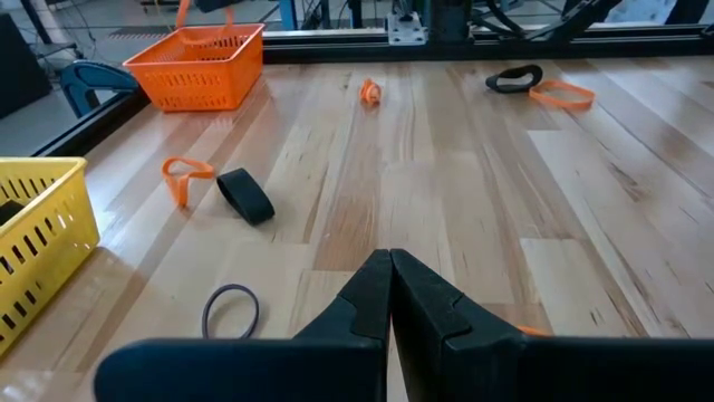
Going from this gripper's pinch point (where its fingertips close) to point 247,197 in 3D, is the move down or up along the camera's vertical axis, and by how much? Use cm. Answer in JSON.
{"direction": "up", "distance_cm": 2.4}

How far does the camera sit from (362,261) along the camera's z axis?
21.7 centimetres

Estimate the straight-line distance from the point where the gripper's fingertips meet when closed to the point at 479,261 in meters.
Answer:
0.12

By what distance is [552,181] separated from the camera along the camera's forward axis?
0.27 m

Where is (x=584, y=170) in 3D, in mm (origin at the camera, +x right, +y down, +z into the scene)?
(175, -26, 280)

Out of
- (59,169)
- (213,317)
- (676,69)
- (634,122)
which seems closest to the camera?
(213,317)

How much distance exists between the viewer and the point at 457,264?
21.2cm

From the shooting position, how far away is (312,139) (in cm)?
33.7

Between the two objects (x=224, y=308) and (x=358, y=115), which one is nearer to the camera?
(x=224, y=308)

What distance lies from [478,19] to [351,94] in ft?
0.71

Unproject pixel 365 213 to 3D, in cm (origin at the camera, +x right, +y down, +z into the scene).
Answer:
(0.4, 0.7, 25.1)

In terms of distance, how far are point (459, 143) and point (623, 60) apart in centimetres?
31.8

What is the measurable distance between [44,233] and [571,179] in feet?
1.11

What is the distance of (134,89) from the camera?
397 millimetres

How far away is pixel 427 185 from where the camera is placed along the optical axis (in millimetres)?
272

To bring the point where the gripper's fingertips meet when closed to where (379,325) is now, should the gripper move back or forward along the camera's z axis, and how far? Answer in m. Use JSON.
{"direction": "back", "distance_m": 0.048}

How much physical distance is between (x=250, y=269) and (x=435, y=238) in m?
0.12

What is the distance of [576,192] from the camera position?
258 mm

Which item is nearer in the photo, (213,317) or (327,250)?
(213,317)

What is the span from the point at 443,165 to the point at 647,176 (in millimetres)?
151

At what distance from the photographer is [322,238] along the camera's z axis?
23.4 cm

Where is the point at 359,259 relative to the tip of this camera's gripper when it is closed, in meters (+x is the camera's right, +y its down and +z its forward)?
(-0.010, 0.015, 0.109)

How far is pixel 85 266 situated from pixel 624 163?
39.2 cm

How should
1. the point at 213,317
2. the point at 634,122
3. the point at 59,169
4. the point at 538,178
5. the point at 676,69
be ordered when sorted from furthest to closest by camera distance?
the point at 676,69, the point at 634,122, the point at 538,178, the point at 59,169, the point at 213,317

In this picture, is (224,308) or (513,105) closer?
(224,308)

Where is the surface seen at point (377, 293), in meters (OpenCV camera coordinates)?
(0.004, 0.019, 0.075)

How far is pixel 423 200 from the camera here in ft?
0.85
